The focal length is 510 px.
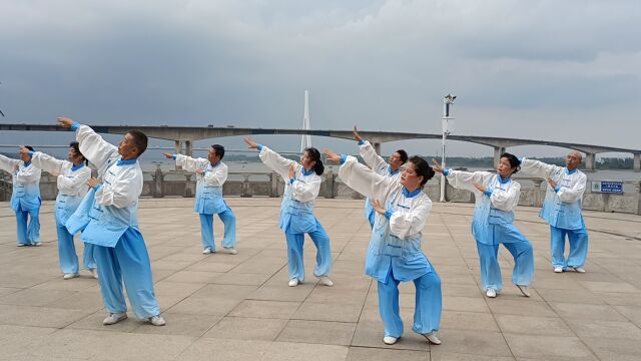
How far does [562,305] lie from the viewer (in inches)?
247

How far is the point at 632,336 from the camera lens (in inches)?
202

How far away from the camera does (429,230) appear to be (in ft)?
43.0

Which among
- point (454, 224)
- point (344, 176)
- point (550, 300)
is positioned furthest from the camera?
point (454, 224)

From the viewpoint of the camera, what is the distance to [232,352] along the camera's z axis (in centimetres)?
446

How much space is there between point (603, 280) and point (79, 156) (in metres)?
8.03

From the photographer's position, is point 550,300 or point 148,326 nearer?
point 148,326

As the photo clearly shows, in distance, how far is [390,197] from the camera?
4902 millimetres

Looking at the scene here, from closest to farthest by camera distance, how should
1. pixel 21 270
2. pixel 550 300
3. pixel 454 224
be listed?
pixel 550 300 < pixel 21 270 < pixel 454 224

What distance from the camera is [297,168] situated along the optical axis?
729 centimetres

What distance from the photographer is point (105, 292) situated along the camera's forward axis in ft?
17.1

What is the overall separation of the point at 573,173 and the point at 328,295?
4.70 meters

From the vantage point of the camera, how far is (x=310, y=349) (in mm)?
4574

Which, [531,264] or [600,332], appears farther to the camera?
[531,264]

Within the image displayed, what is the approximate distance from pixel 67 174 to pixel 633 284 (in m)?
8.55

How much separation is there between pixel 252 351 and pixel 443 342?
71.0 inches

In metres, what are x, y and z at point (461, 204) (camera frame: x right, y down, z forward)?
(5.81, 0.97, 21.09)

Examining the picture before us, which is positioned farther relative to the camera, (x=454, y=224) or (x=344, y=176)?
(x=454, y=224)

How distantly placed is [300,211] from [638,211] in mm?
15866

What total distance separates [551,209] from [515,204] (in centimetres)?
231

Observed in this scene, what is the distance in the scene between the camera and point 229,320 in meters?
5.40

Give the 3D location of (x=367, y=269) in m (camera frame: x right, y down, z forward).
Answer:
(0.44, 0.84, 4.83)

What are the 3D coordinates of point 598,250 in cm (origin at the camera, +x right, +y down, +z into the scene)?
(577, 145, 1061)
